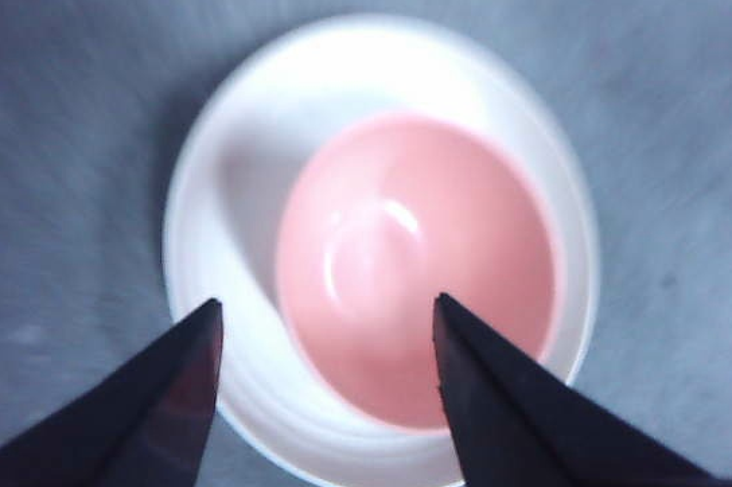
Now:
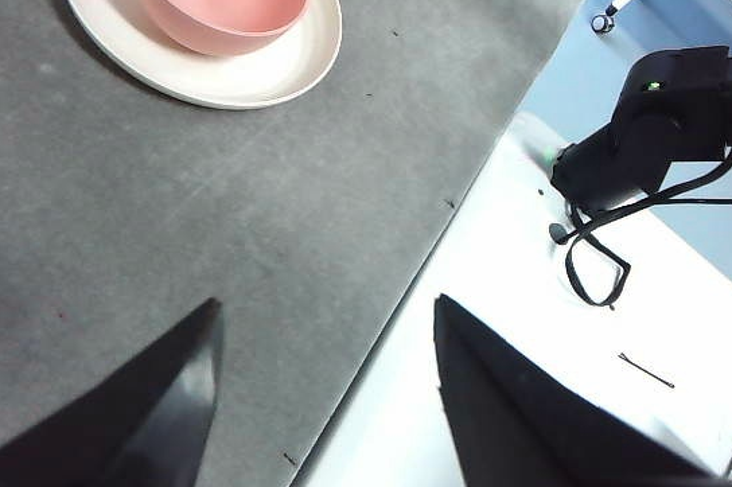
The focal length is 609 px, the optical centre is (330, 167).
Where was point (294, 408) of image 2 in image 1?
out of view
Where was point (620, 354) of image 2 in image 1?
out of view
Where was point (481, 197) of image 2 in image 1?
out of view
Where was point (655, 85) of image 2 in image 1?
out of view
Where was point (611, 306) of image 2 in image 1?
out of view
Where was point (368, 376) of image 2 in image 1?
out of view
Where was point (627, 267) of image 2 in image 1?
out of view
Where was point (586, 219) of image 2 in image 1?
out of view
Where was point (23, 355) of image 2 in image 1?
out of view
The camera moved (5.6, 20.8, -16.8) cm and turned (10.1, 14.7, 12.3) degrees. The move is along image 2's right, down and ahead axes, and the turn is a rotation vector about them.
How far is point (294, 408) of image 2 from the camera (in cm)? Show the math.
Same point in image 1: out of view, so can't triangulate
Estimated depth ≈ 34.2 cm
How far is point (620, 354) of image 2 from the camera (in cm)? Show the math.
Same point in image 1: out of view, so can't triangulate
Estimated depth ≈ 47.9 cm
